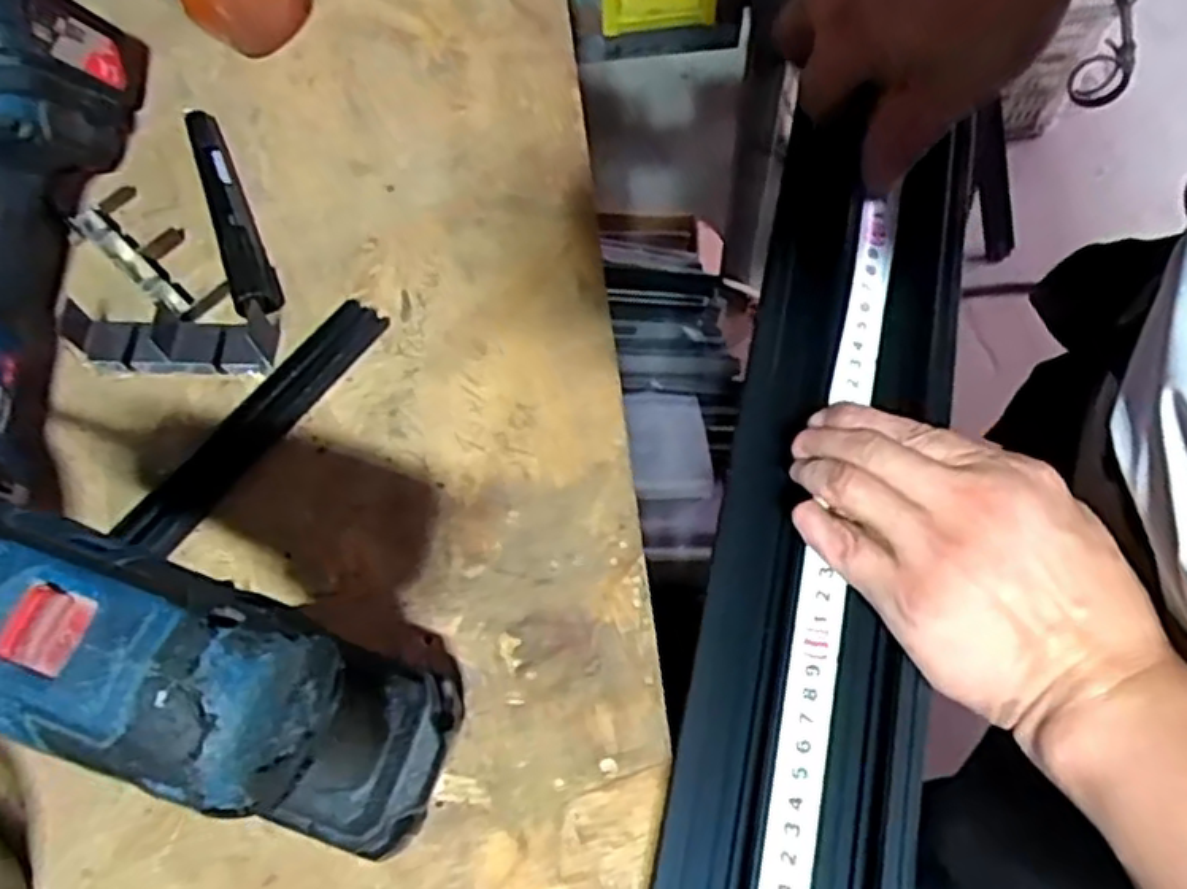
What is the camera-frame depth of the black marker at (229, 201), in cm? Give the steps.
Opposite edges: (205, 112), (262, 313)
Physical span across the line of sight ≈ 11.3 cm
Span in pixels = √((262 − 205)² + (313 − 112)²) = 209 px
Focal length ≈ 920 px
Depth = focal length × physical span / span in pixels = 920 × 11.3 / 209 = 49.7 cm
